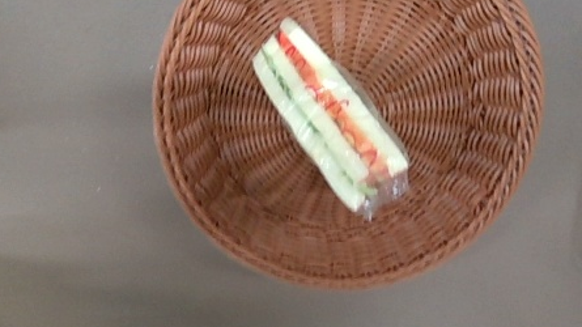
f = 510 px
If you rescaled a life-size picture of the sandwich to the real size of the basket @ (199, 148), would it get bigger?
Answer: Yes
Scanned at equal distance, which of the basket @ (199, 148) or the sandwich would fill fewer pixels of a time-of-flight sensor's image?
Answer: The sandwich
